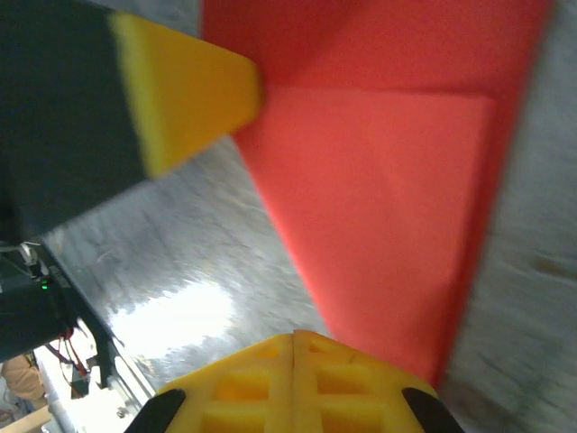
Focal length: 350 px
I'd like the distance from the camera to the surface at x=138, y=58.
around 7.5 cm
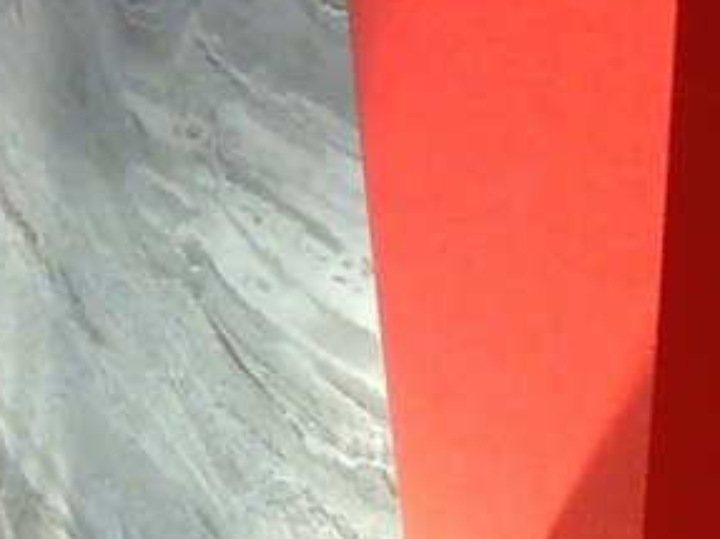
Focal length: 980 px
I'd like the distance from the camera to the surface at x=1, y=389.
around 41.1 cm
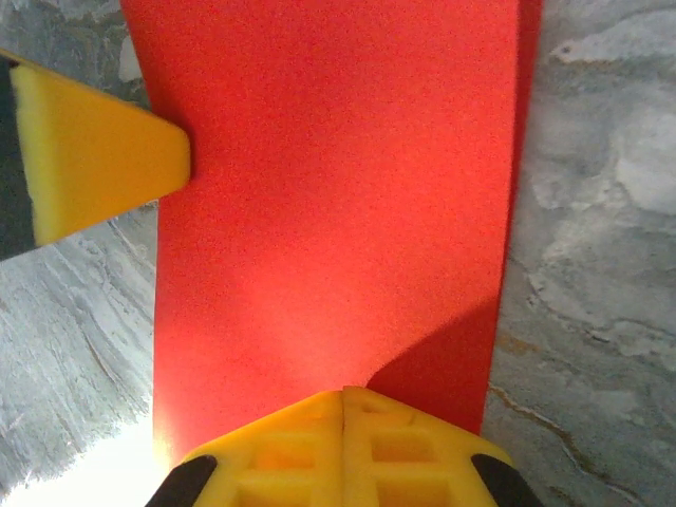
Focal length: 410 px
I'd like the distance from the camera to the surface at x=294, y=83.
around 8.9 cm
